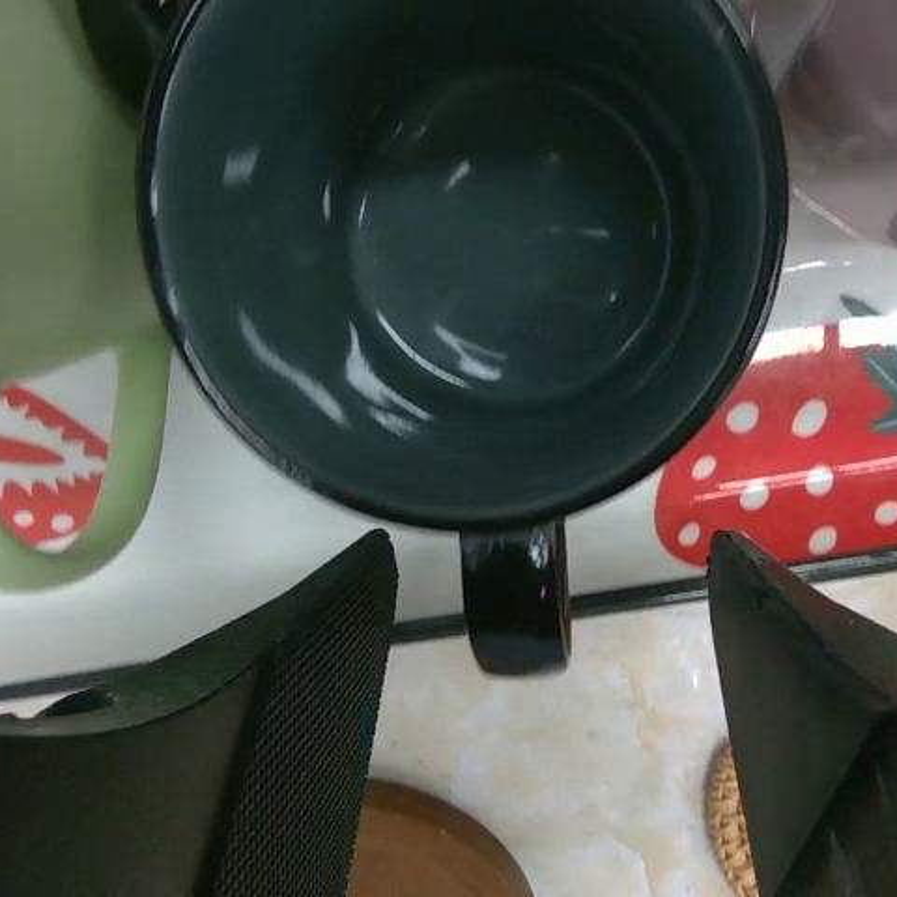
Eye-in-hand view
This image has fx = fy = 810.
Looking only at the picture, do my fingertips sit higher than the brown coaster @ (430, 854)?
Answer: Yes.
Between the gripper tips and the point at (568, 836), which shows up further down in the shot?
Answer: The point at (568, 836).
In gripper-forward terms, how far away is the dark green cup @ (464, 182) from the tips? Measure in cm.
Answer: 4.1
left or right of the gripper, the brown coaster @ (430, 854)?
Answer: left
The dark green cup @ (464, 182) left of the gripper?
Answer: Yes.
